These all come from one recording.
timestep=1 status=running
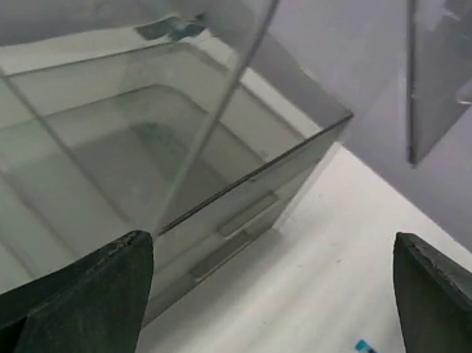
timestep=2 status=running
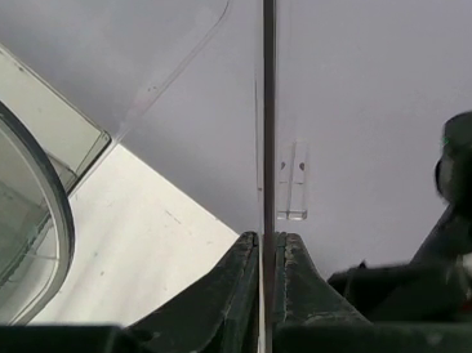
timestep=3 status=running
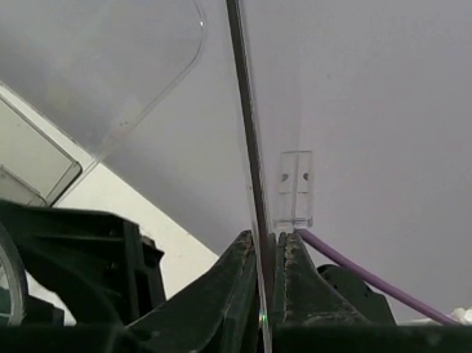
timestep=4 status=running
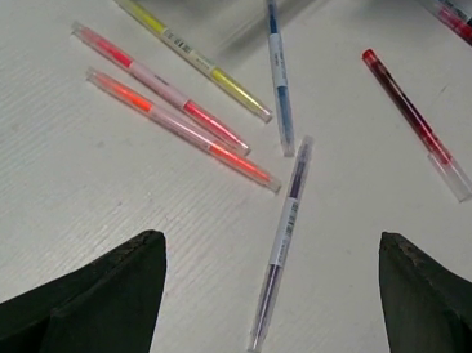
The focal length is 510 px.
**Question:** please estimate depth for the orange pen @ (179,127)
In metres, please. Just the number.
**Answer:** 0.350

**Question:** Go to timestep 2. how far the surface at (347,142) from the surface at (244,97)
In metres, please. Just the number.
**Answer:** 0.150

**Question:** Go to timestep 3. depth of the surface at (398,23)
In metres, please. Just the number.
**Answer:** 0.586

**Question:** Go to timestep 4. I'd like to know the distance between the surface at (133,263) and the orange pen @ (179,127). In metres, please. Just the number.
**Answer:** 0.234

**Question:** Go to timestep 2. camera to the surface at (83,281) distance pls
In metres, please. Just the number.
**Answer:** 0.497

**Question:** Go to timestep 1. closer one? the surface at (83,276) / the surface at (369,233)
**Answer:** surface at (83,276)

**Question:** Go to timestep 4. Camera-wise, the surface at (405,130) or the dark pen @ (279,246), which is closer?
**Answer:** dark pen @ (279,246)

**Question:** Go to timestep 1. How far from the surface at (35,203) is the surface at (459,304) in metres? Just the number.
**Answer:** 0.265

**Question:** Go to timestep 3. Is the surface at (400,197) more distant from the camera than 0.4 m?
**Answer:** yep

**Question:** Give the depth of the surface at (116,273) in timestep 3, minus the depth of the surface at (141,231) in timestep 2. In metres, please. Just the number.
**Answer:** -0.326

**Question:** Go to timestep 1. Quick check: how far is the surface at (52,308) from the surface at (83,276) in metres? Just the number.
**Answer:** 0.016

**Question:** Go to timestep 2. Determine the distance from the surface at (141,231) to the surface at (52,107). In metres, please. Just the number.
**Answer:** 0.184

